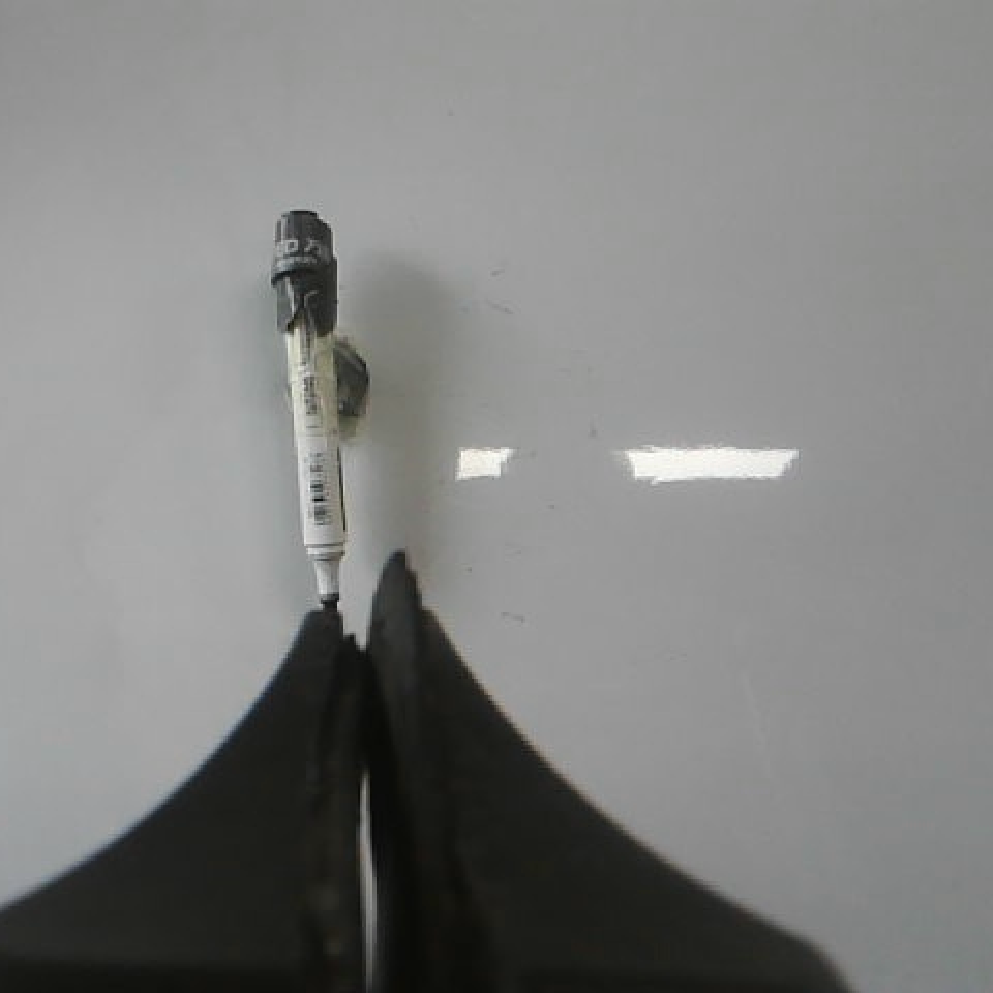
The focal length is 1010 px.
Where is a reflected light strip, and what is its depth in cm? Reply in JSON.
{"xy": [654, 464], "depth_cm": 35.8}
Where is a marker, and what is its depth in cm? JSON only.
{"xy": [311, 342], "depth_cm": 26.3}
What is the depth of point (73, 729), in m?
0.359
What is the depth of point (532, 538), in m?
0.357
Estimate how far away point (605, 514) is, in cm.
35.7
